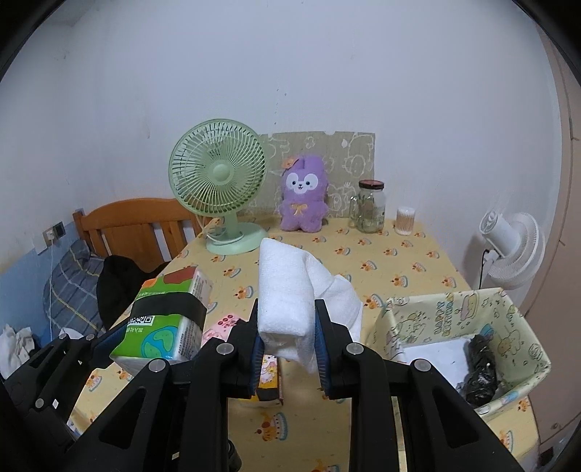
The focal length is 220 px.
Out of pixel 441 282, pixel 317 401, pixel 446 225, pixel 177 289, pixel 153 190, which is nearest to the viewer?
pixel 177 289

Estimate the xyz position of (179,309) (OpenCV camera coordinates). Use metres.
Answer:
(-0.061, 0.033, 0.112)

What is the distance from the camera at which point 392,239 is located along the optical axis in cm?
56.9

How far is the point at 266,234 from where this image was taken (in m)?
0.629

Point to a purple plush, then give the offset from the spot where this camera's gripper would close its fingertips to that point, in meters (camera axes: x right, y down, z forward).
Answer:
(303,199), offset (0.039, -0.174, 0.475)

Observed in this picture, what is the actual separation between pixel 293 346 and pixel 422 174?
0.733 m

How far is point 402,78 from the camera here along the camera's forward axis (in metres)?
0.470

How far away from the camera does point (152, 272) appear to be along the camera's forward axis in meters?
0.903

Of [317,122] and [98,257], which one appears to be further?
[98,257]

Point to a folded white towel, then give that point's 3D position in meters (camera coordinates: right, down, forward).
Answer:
[290, 290], at (0.001, 0.019, 0.102)

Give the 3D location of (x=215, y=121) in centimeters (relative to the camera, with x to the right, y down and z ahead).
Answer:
(-14.6, -25.9, 37.9)

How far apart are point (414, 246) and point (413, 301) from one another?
1.193 ft

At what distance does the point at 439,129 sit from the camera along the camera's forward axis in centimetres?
52.3

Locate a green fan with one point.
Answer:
(221, 185)

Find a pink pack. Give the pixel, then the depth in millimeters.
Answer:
(221,325), 331 millimeters

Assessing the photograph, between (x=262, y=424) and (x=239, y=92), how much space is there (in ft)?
2.599

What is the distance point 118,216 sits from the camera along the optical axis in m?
0.810

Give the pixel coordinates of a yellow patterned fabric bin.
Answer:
(523, 323)

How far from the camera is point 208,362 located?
0.069 meters

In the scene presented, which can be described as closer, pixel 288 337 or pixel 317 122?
pixel 288 337

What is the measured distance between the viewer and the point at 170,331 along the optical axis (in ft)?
0.322

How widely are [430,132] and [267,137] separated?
53.0 cm

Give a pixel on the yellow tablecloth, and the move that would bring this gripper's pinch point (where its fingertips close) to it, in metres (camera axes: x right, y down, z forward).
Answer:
[381, 261], offset (0.208, -0.011, 0.346)
